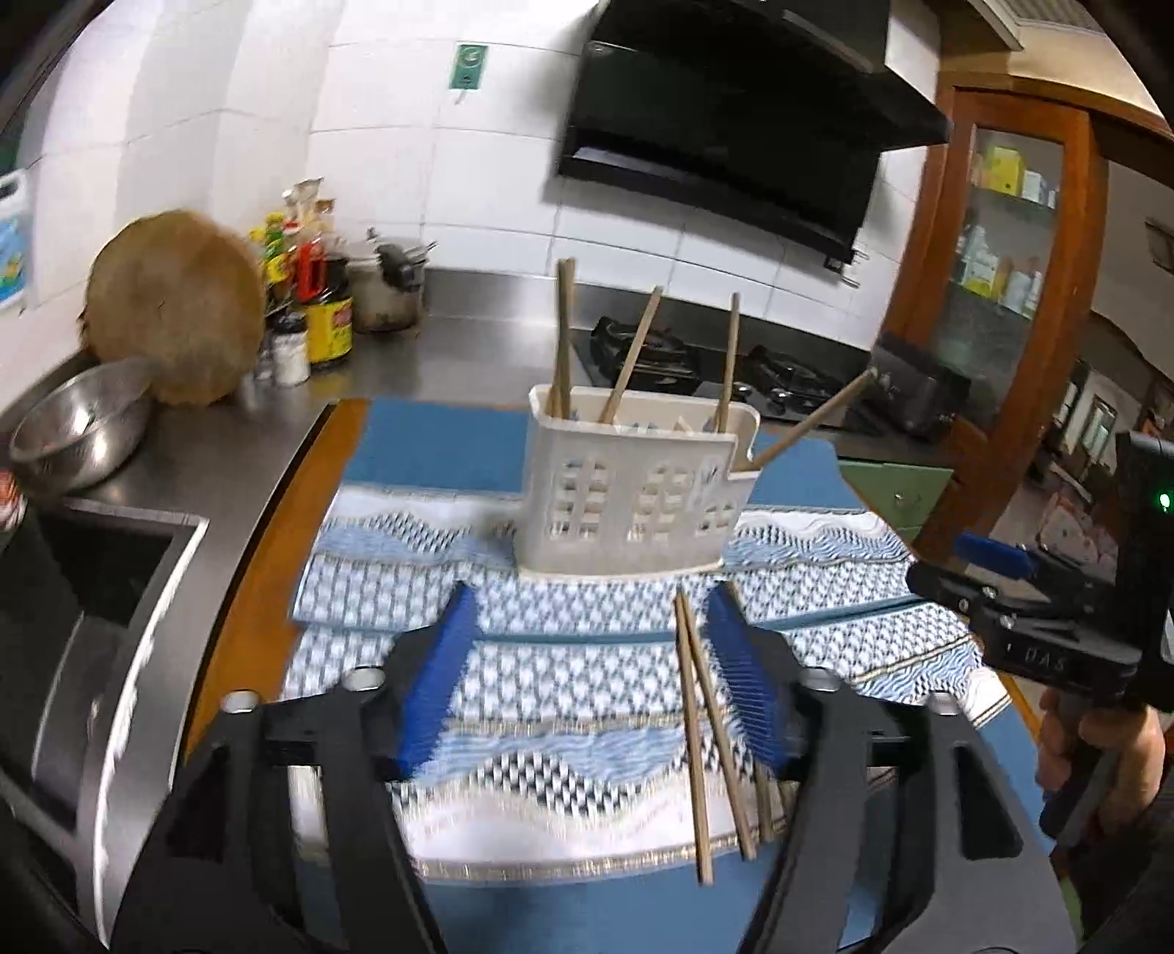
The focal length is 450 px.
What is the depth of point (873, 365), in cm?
111.3
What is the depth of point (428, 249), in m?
0.880
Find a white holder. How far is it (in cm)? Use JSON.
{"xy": [634, 492], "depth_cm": 32.9}
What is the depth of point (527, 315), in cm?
108.3
